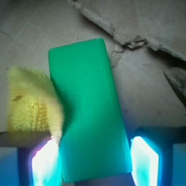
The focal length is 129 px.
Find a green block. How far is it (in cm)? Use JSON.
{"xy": [87, 112], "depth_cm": 6.2}
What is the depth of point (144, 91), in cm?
7.5
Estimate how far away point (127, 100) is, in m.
0.075
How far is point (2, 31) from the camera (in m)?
0.084
